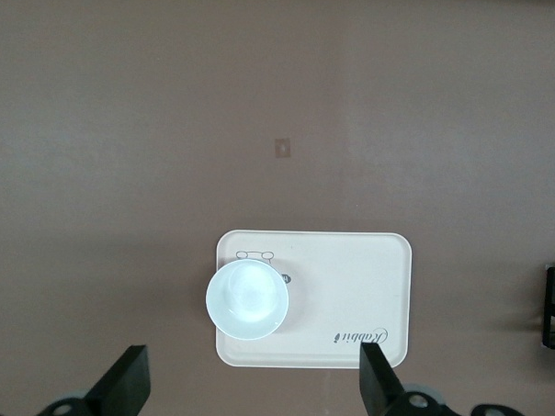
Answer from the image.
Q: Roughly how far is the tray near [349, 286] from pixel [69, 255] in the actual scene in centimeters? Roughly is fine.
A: About 45 cm
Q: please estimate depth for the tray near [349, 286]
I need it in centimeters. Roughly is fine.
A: About 56 cm
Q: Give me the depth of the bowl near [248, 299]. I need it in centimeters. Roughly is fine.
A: About 55 cm
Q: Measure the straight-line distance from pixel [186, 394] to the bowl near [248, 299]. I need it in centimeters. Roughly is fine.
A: About 19 cm
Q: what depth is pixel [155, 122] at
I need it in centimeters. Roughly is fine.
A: About 56 cm
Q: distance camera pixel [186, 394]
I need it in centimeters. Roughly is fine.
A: About 57 cm
